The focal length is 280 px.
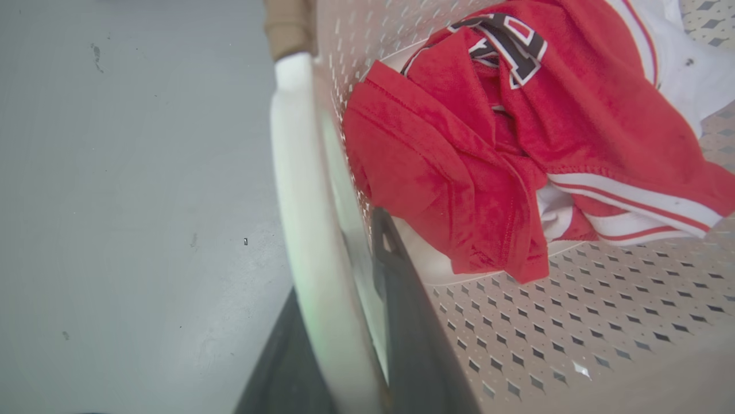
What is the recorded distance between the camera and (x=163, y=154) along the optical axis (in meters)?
0.39

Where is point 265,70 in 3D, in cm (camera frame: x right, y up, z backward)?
(-14.5, 18.1, -39.7)

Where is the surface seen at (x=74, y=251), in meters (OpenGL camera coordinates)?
(-0.425, -0.078, -0.387)

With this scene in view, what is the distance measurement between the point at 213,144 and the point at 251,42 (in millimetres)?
155

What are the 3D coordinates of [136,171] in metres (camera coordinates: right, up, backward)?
(-0.329, 0.038, -0.391)

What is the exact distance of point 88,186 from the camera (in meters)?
0.39

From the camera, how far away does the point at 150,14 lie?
0.38 meters

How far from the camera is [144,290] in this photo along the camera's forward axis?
38.8 cm

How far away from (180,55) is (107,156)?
0.585ft

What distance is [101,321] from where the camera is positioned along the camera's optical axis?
1.249 feet

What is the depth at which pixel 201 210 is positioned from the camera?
15.29 inches

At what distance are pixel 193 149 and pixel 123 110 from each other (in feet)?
0.38

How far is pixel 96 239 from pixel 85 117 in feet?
0.58

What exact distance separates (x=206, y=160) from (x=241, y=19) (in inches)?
8.09

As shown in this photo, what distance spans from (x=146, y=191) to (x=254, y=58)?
0.801ft

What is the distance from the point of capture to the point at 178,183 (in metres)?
0.40

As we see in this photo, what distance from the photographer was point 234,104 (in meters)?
0.40

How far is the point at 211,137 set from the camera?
0.40m
